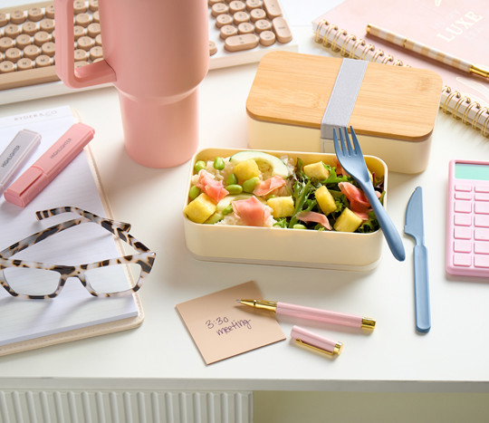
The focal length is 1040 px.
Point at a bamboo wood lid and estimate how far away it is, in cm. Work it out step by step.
Position in the image: (373, 104)
Edges: (252, 86), (436, 106)
Size in pixels = √((436 - 252)² + (106 - 86)²) = 185 px
Actual size ≈ 19.2 cm
Depth = focal length · actual size / size in pixels = 1040 · 19.2 / 185 = 107.9 cm
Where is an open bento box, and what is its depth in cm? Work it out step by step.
Position in the image: (284, 237)
Edges: (185, 225), (382, 237)
Size in pixels = √((382 - 185)² + (237 - 225)²) = 197 px
Actual size ≈ 18.5 cm
Depth = focal length · actual size / size in pixels = 1040 · 18.5 / 197 = 97.7 cm
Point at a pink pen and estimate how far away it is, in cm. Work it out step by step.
Position in the image: (311, 314)
Edges: (237, 300), (373, 325)
Size in pixels = √((373 - 237)² + (325 - 300)²) = 138 px
Actual size ≈ 12.6 cm
Depth = focal length · actual size / size in pixels = 1040 · 12.6 / 138 = 95.0 cm
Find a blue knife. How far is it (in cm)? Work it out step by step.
Position in the image: (418, 257)
Edges: (415, 190), (424, 331)
Size in pixels = √((424 - 415)² + (331 - 190)²) = 141 px
Actual size ≈ 13.6 cm
Depth = focal length · actual size / size in pixels = 1040 · 13.6 / 141 = 100.3 cm
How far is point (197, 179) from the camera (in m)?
1.002
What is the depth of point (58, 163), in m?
1.072
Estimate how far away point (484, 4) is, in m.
1.262
